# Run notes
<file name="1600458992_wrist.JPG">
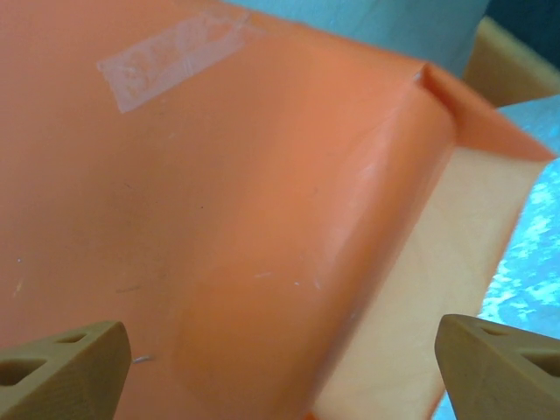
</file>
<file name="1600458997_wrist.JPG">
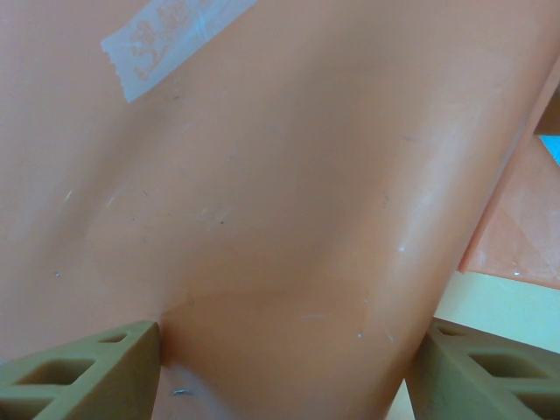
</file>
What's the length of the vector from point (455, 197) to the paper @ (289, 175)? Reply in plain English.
Taking depth into account, point (455, 197) and the paper @ (289, 175) are 3.5 cm apart.
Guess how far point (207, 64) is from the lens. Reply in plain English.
Looking through the camera, point (207, 64) is about 8.5 cm away.
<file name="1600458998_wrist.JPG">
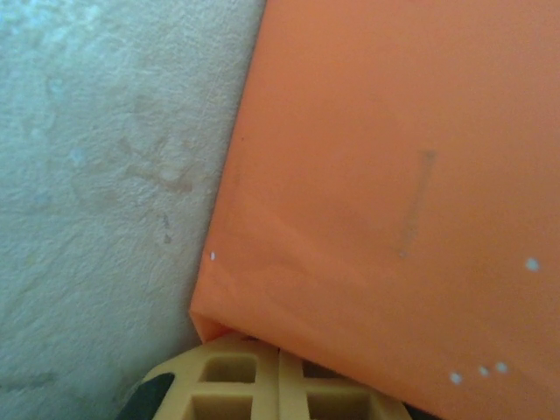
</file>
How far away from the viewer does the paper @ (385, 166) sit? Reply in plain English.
In camera coordinates, the paper @ (385, 166) has a depth of 5.4 cm.
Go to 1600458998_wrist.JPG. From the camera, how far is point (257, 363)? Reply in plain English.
The depth of point (257, 363) is 6.9 cm.
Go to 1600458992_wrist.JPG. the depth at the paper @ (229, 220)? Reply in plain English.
Relative to the camera, the paper @ (229, 220) sits at a depth of 10.5 cm.
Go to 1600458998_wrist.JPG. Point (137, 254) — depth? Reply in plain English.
The depth at point (137, 254) is 6.5 cm.
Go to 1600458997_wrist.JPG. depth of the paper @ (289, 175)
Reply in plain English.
In camera coordinates, the paper @ (289, 175) has a depth of 7.8 cm.
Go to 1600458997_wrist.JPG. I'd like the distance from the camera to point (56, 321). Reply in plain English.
The range from the camera to point (56, 321) is 10.3 cm.
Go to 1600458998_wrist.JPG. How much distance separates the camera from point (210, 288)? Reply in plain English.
The depth at point (210, 288) is 7.1 cm.
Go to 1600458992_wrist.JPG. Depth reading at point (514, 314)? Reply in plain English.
The picture puts point (514, 314) at a depth of 15.5 cm.
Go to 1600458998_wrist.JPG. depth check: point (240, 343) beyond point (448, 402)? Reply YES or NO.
YES.
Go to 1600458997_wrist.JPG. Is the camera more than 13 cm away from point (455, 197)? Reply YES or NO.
NO.
